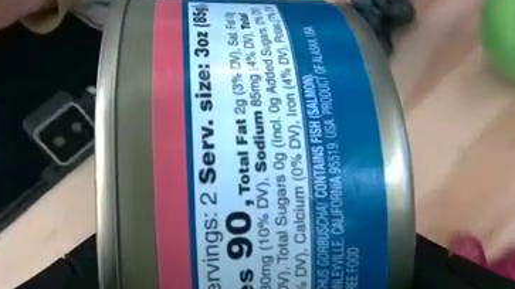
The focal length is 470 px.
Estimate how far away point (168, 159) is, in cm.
6.4
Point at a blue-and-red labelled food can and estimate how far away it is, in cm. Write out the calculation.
Location: (256, 233)
Endpoints: (98, 199), (412, 194)
Apparent span = √((412 - 98)² + (199 - 194)²) = 314 px
True span ≈ 4.4 cm
Distance from the camera = focal length × true span / apparent span = 470 × 4.4 / 314 = 6.6 cm
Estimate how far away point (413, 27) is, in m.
0.362
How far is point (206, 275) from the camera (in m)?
0.064
